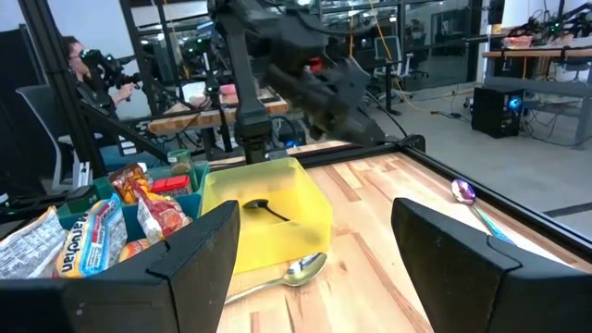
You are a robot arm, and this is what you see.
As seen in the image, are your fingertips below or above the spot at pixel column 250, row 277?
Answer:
above
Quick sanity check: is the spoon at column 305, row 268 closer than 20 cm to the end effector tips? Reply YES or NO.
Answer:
NO
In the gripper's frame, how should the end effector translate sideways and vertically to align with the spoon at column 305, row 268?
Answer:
right: 0.4 cm, down: 20.0 cm
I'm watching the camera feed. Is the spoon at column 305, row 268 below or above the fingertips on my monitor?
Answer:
below
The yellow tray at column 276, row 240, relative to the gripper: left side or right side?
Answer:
left
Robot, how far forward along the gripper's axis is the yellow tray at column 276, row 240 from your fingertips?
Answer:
25.5 cm
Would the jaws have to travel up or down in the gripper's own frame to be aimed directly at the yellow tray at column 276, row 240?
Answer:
down
